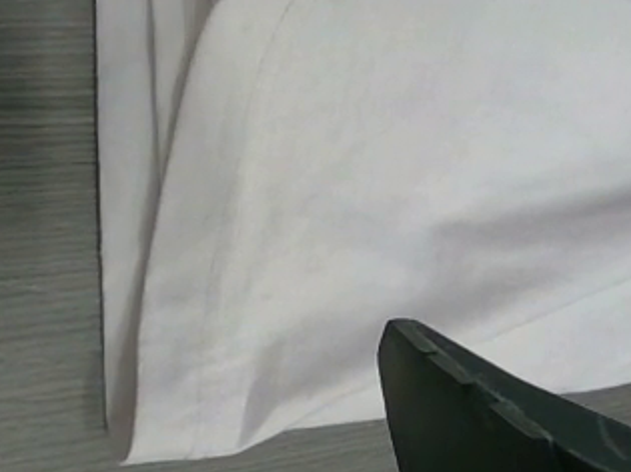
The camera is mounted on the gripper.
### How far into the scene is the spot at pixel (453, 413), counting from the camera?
11.3 centimeters.

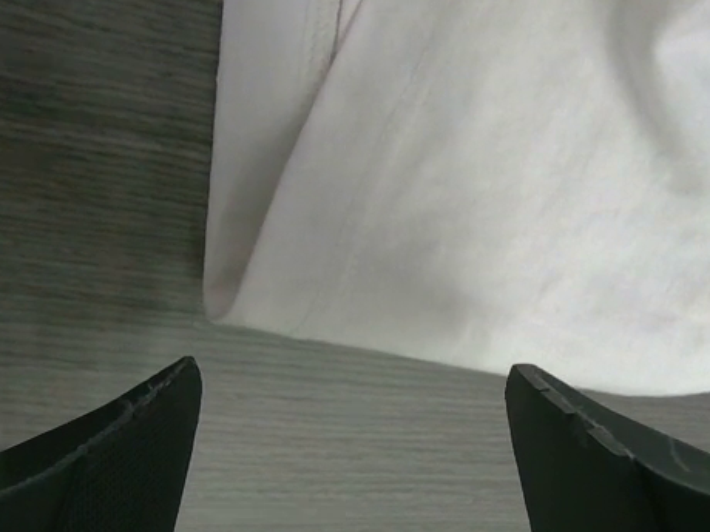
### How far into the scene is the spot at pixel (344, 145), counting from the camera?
16.0 centimeters.

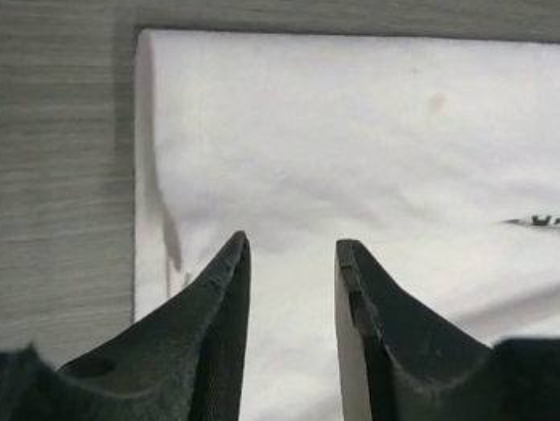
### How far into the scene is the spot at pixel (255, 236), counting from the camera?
29.4 centimeters.

